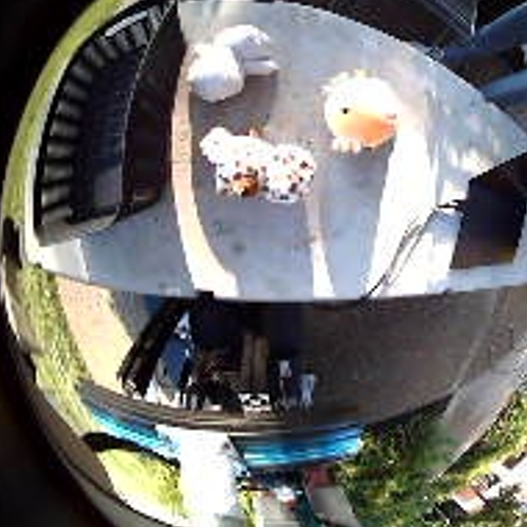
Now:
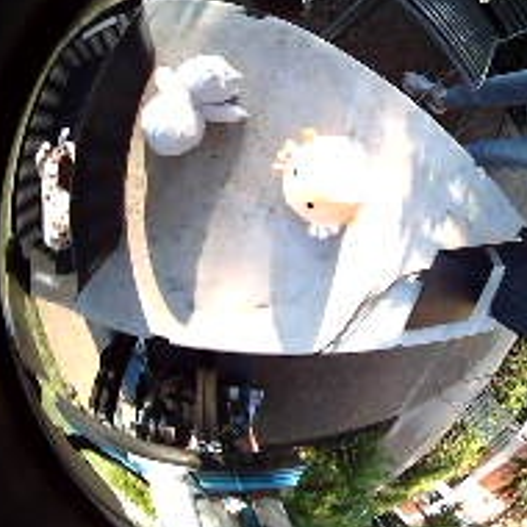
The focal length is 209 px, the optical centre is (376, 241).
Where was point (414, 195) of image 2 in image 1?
[436, 127]
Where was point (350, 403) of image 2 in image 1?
[404, 381]
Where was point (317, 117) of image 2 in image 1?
[336, 68]
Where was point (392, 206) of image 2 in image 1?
[417, 137]
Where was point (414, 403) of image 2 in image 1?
[468, 379]
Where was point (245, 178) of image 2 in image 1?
[282, 120]
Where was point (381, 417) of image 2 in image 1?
[436, 396]
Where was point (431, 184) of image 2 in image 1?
[449, 117]
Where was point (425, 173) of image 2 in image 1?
[441, 107]
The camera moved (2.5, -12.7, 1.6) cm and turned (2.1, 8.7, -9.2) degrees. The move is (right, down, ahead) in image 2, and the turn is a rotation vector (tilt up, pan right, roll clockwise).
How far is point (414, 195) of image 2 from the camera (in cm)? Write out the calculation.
Match in image 1: (436, 127)
Lens distortion: too large to triangulate
Depth ≈ 44.3 cm
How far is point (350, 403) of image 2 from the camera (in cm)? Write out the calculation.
Match in image 1: (404, 381)
Lens distortion: too large to triangulate
Depth ≈ 137.3 cm
